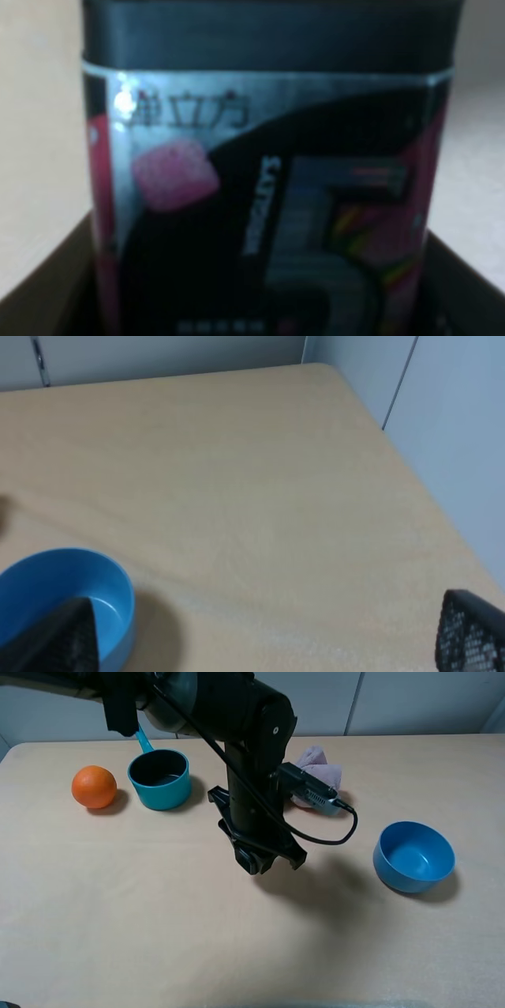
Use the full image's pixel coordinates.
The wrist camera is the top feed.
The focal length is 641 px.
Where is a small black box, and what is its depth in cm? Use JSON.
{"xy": [265, 146], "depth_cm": 7.1}
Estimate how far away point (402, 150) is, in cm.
7.2
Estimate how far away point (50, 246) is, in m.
0.179
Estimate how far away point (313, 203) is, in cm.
7.4
